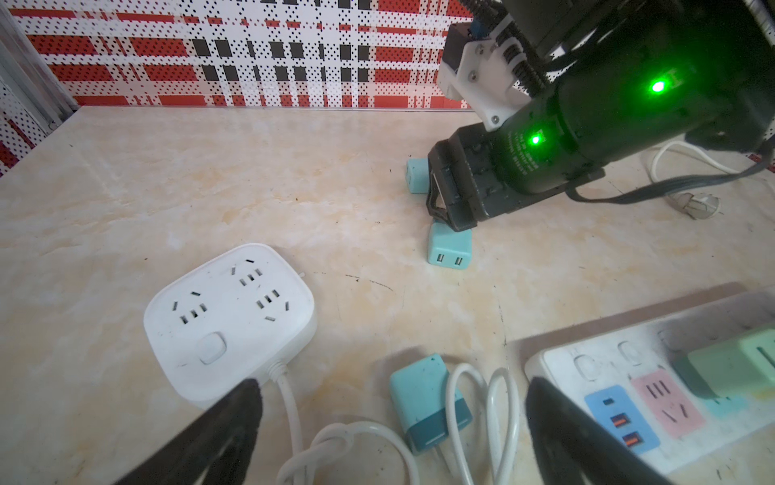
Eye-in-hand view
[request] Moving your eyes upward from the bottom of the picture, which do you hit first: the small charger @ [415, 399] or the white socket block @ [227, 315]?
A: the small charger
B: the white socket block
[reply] A
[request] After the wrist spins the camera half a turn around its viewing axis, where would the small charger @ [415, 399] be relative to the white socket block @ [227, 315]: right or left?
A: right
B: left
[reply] B
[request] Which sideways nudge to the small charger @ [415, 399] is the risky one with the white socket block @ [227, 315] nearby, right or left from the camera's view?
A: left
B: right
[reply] A
